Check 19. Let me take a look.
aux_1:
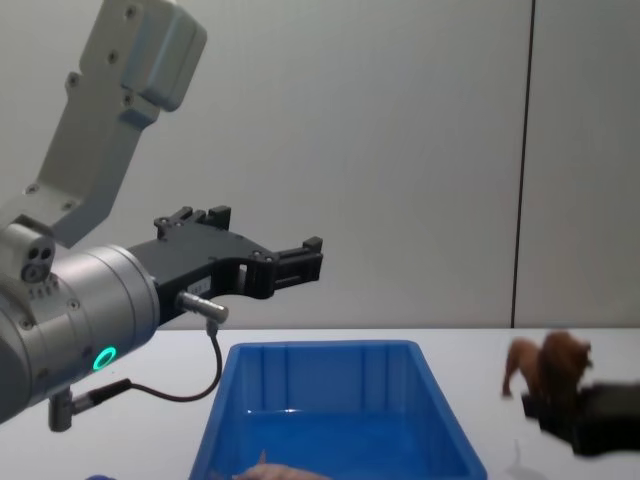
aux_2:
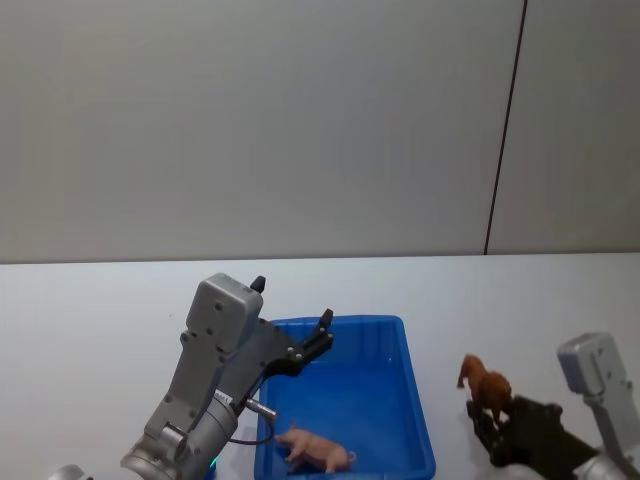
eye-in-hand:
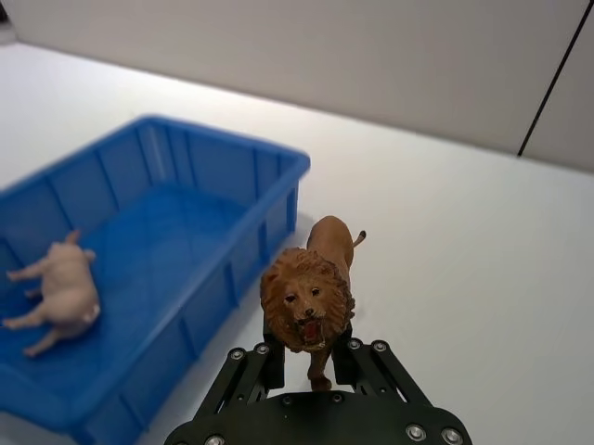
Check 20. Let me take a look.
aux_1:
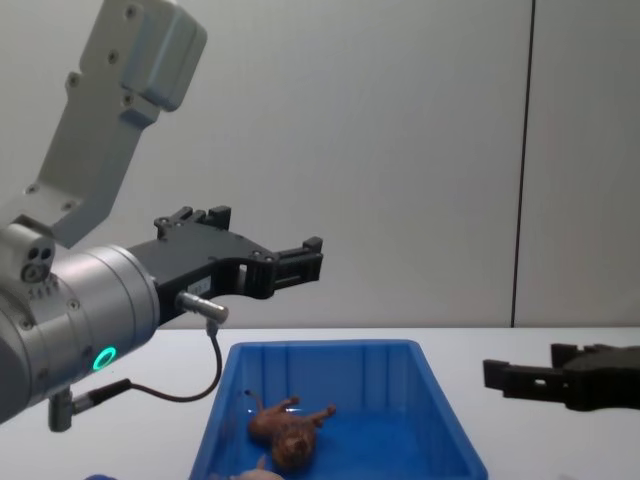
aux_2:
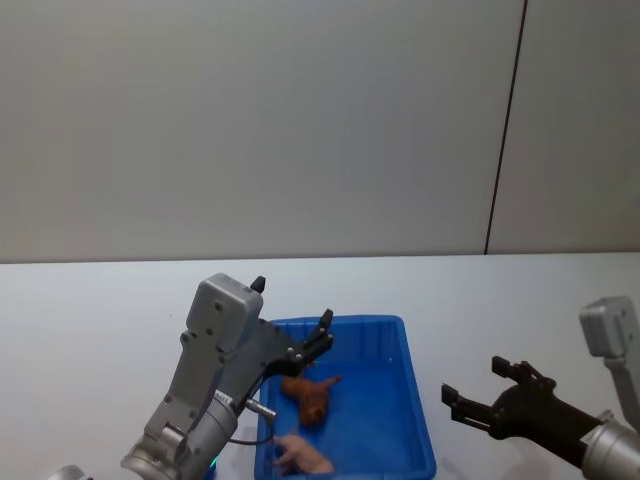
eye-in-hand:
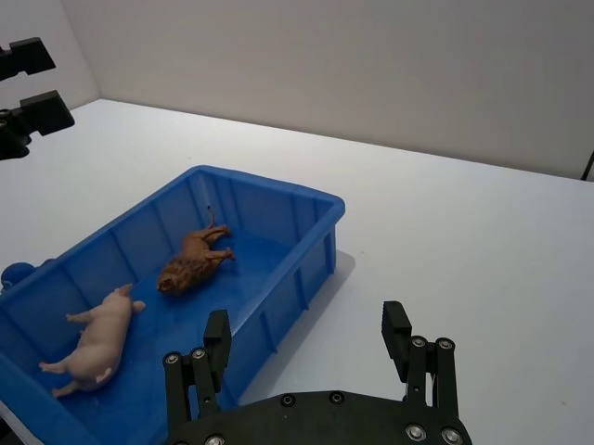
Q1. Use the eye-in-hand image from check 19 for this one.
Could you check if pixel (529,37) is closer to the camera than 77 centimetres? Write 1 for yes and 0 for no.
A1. 1

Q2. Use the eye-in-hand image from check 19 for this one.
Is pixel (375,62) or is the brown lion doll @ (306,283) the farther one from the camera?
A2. pixel (375,62)

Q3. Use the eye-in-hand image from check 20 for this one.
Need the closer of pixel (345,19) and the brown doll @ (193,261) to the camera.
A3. the brown doll @ (193,261)

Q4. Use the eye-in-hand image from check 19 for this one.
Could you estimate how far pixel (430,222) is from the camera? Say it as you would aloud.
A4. thirty-five centimetres

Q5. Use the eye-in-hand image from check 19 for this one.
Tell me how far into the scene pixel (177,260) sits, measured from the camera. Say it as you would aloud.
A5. thirty centimetres

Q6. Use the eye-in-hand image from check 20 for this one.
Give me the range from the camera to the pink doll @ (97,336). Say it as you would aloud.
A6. twenty-seven centimetres

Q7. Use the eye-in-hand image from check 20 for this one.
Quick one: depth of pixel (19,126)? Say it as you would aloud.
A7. nineteen centimetres

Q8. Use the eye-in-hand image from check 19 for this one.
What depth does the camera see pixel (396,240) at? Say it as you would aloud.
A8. thirty-three centimetres

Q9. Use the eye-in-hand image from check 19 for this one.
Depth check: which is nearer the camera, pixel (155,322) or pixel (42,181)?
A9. pixel (155,322)

